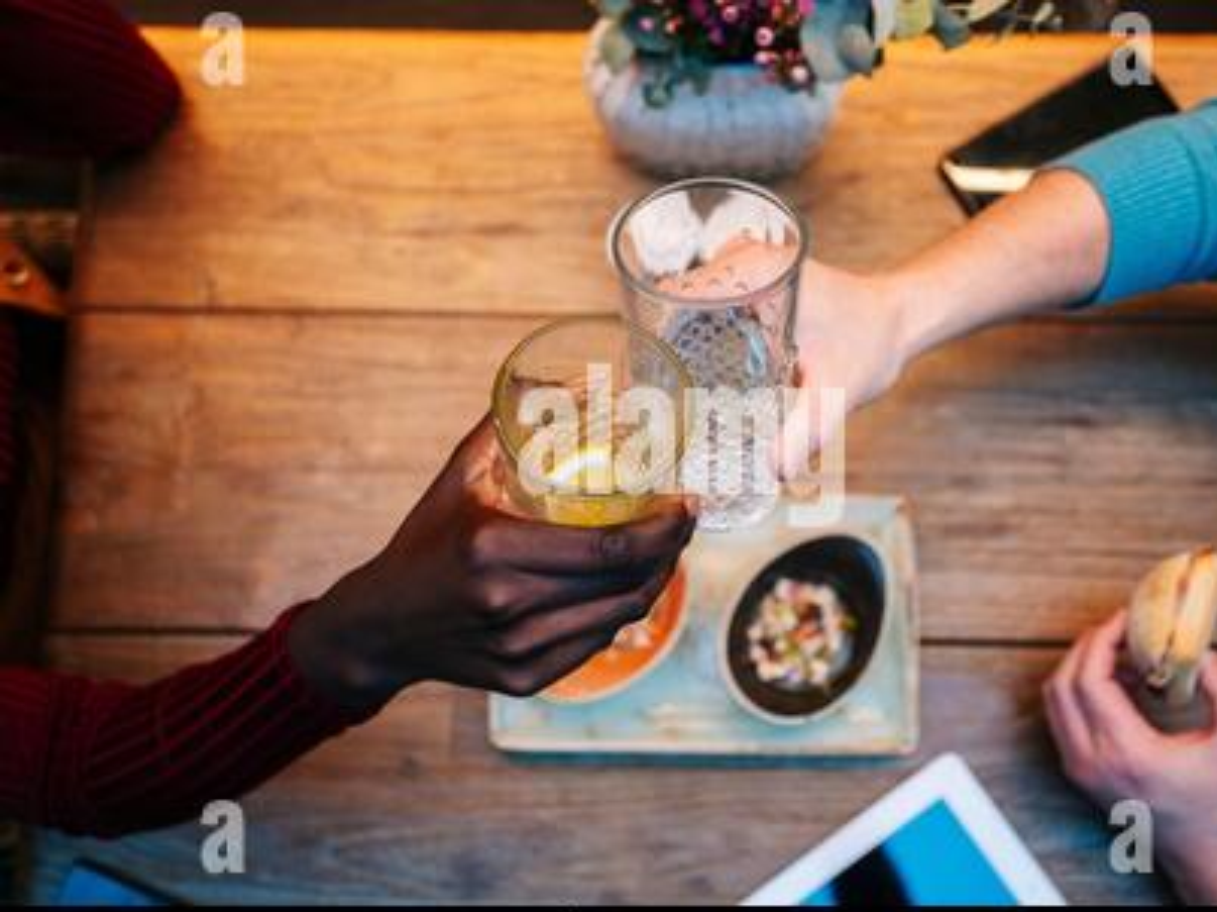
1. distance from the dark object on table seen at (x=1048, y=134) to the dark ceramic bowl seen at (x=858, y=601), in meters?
The distance is about 0.3 meters.
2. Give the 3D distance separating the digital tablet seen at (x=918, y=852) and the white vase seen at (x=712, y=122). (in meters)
The distance is about 0.4 meters.
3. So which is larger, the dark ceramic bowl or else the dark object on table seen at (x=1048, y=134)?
The dark object on table.
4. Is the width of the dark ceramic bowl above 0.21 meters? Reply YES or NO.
NO
